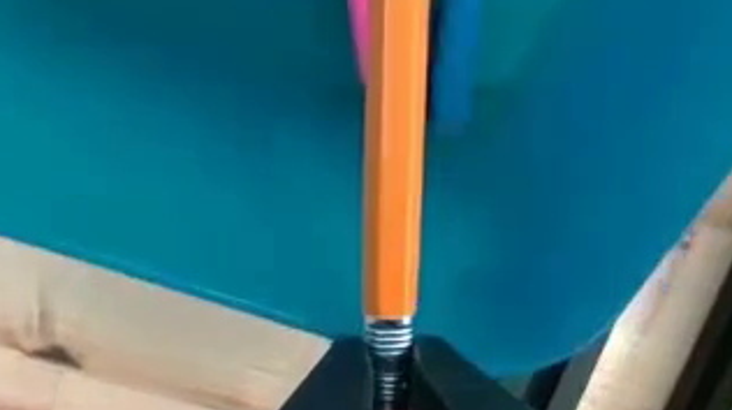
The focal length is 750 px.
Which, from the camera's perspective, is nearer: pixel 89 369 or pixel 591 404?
pixel 89 369

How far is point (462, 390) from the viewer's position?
8.7 cm

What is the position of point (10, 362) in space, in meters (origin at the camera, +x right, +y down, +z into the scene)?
(-0.079, 0.035, 0.160)

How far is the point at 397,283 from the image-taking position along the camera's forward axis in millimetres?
95

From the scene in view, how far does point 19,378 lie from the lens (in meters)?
0.161

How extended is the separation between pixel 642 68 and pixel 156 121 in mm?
99

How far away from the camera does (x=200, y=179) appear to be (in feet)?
0.516

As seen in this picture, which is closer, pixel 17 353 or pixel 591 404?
pixel 17 353

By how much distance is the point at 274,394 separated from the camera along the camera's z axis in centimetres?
17.2

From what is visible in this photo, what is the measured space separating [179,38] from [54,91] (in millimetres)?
28

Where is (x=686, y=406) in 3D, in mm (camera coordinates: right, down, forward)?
(78, 50, 186)

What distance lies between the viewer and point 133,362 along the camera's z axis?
165 millimetres

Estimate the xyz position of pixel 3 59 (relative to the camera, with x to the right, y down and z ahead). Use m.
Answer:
(-0.072, -0.029, 0.147)

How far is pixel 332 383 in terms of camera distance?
3.43 inches

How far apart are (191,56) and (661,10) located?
9.4cm

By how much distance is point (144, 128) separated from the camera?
0.155 meters

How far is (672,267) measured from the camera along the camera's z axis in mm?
181

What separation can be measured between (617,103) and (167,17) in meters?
0.092

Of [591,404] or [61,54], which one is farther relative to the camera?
[591,404]
